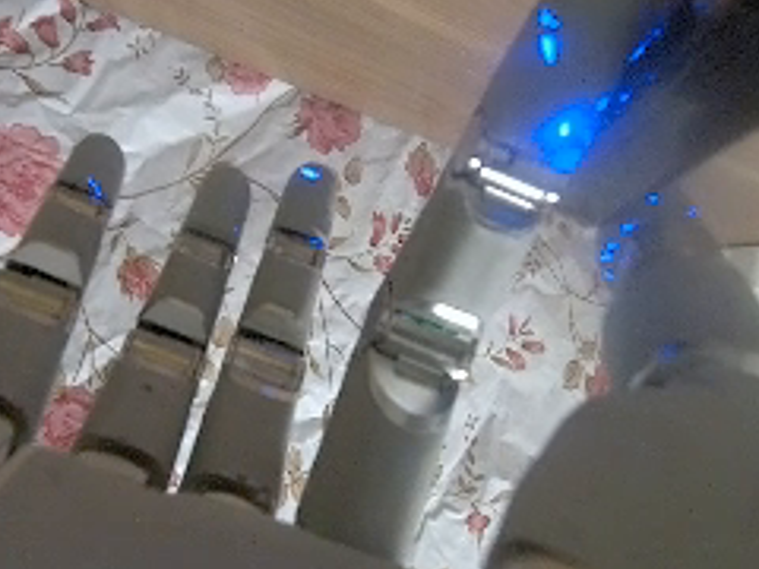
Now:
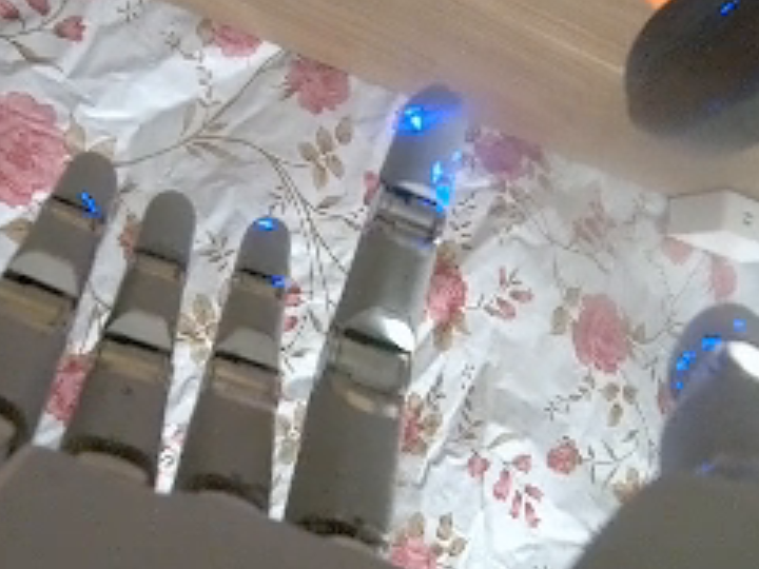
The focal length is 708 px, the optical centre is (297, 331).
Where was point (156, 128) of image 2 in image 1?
[161, 162]
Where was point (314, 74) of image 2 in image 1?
[325, 113]
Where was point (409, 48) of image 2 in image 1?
[419, 91]
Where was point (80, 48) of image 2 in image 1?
[88, 82]
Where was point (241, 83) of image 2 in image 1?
[250, 120]
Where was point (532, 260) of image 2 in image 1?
[546, 310]
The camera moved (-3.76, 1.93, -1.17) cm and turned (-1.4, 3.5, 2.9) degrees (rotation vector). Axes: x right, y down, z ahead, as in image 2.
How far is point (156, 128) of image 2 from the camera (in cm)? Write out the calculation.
Same point in image 1: (161, 162)
Lens distortion: small, but non-square pixels can throw off triangulation
Depth ≈ 57.7 cm
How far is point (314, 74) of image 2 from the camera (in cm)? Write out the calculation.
Same point in image 1: (325, 113)
Lens distortion: small, but non-square pixels can throw off triangulation
Depth ≈ 63.0 cm
